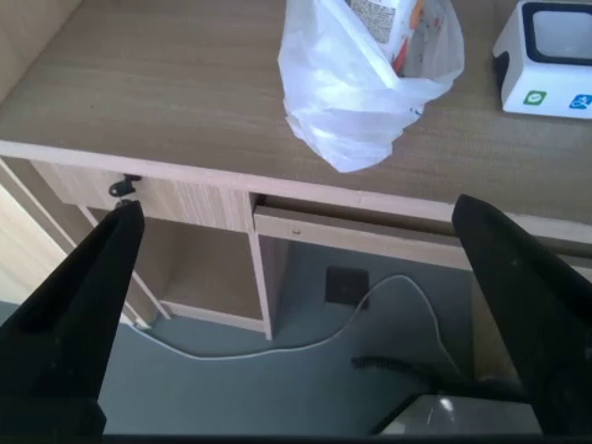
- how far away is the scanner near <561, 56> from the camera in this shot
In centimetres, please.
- 43.1 centimetres
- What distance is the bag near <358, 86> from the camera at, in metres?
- 0.327 metres
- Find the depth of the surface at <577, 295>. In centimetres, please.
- 9.2 centimetres
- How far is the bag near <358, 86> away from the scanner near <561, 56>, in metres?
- 0.247 metres
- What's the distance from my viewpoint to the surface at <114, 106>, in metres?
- 0.449 metres
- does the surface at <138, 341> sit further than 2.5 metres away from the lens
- nope
